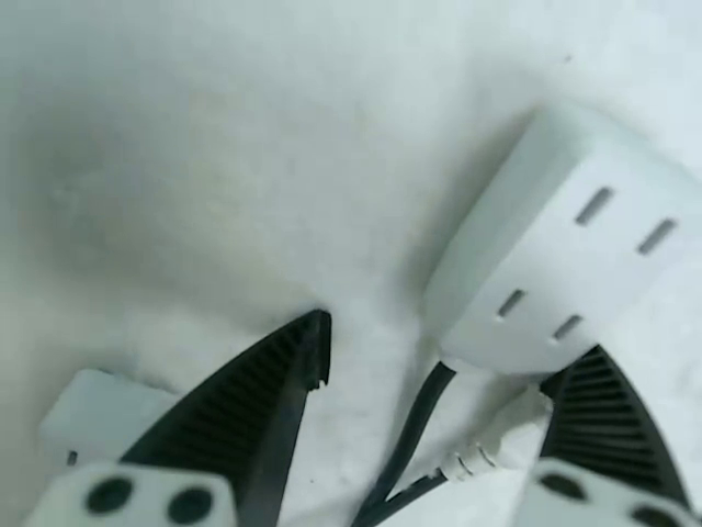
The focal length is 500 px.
Of the white ribbed collar at (488,450) and the white outlet block at (559,258), nearest the camera position is the white outlet block.
The depth at pixel (287,392) is ten centimetres.
Between pixel (147,314) and pixel (338,447), the one more in the foreground is pixel (147,314).
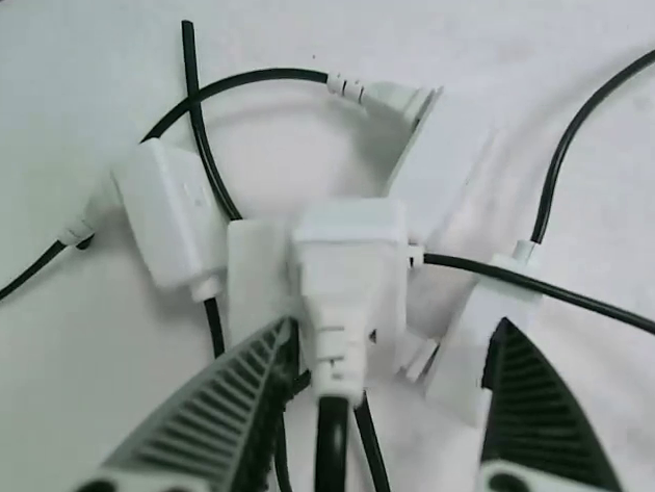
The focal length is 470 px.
The depth at pixel (632,344) is sixteen centimetres.
Between pixel (58,149) and pixel (380,85), the one more in the foreground is pixel (380,85).
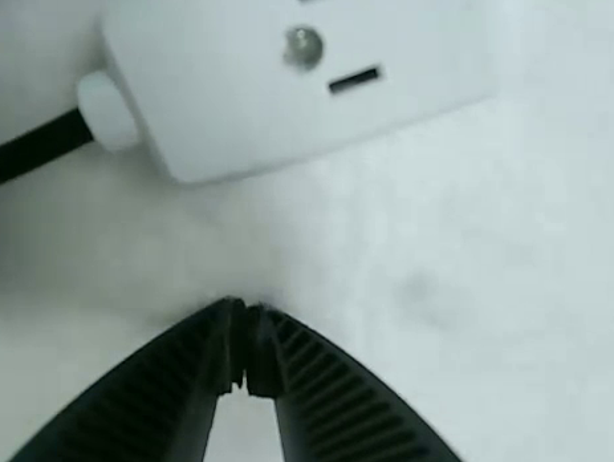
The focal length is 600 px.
The depth at pixel (158,312) is twelve centimetres.
Between pixel (177,337) and the white outlet socket at (296,45), the one more in the foreground is the white outlet socket at (296,45).
